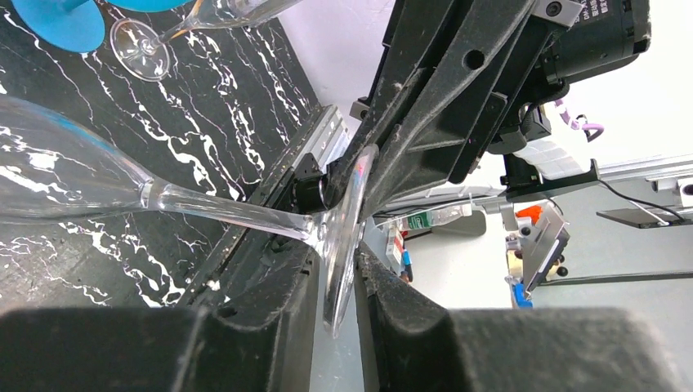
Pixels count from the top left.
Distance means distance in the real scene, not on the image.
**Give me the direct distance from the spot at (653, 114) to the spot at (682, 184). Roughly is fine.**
18cm

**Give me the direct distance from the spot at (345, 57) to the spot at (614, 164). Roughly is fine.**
59cm

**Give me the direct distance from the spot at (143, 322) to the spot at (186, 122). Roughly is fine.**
45cm

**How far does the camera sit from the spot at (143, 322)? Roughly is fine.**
3cm

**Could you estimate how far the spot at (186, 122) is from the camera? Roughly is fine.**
43cm

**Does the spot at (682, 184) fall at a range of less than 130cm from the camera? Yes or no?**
yes

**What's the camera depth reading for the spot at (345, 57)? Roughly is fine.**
72cm

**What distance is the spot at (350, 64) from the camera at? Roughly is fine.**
73cm

